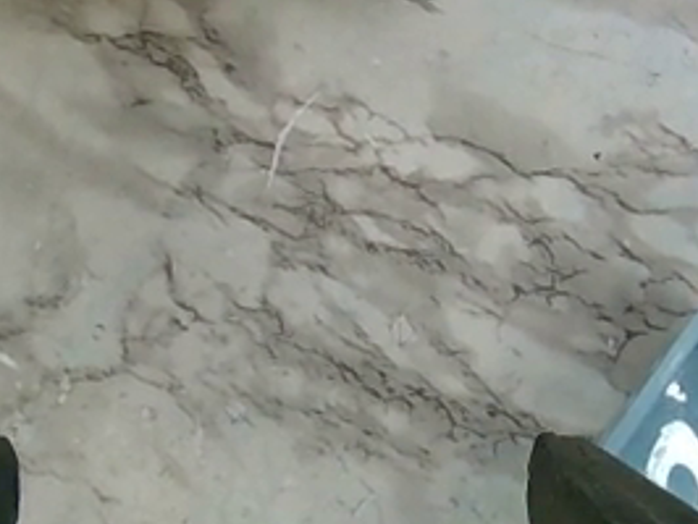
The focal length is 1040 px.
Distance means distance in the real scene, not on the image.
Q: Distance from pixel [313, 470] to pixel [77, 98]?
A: about 16.7 cm
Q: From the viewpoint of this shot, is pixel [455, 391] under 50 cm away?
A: yes
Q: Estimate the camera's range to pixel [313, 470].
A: about 37.4 cm
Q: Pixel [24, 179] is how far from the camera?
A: about 39.6 cm
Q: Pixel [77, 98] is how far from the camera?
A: about 39.6 cm
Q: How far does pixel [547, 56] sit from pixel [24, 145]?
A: about 19.8 cm
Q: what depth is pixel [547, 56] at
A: about 37.3 cm
